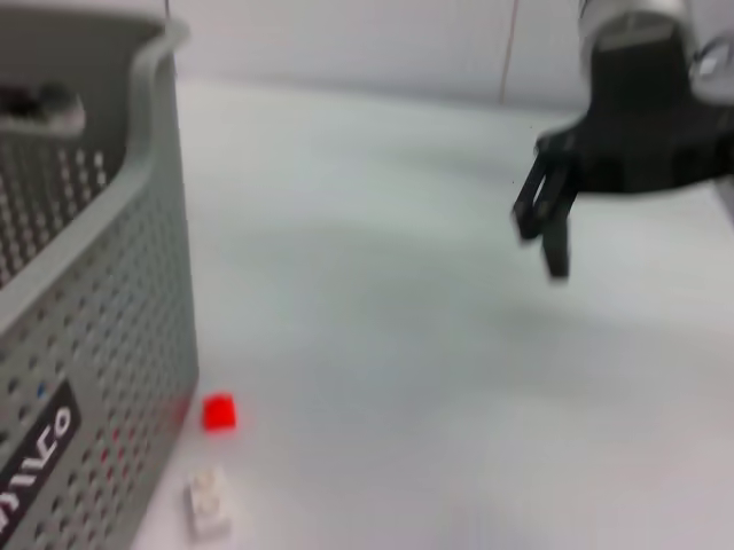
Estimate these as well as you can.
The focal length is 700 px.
Give the depth of the point at (123, 495) relative to the camera. Report lengths in metres. Answer in JSON.
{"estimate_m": 0.277}

Distance of the point at (212, 375) from the lens? Report lengths in metres. Answer in JSON.
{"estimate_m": 0.400}

Farther one, the point at (184, 30) or the point at (504, 150)? Answer in JSON.
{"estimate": "point at (504, 150)"}

